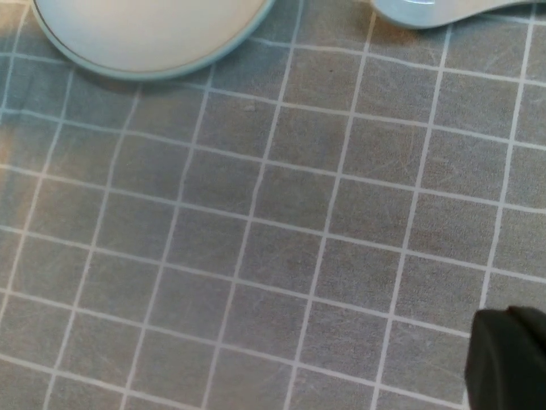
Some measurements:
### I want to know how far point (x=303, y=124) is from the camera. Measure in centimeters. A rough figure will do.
33

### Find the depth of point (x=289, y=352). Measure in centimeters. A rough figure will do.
30

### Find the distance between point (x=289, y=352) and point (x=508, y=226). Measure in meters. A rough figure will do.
0.15

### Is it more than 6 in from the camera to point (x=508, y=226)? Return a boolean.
True

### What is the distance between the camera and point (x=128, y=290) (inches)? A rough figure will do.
13

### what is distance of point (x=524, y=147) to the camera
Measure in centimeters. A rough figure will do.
30

